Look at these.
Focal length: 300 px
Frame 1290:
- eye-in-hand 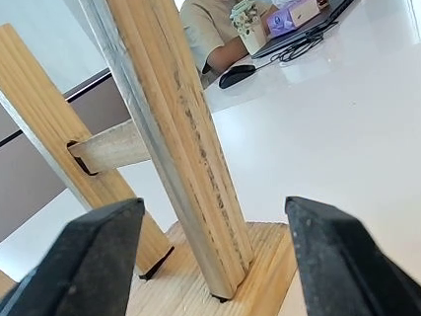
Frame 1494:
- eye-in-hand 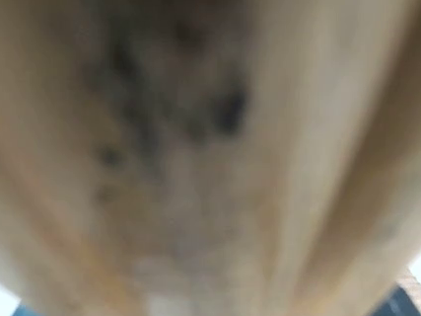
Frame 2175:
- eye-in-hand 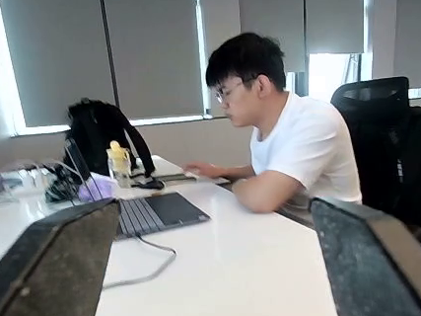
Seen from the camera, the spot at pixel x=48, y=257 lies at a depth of 0.065 m.
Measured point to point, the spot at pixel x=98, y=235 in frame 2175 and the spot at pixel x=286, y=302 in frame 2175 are 0.385 m apart.
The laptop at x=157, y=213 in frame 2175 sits 0.808 m from the camera.
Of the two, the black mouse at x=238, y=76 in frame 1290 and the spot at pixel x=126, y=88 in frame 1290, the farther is the black mouse at x=238, y=76 in frame 1290.
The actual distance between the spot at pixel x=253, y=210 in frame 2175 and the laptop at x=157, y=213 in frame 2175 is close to 0.259 m.
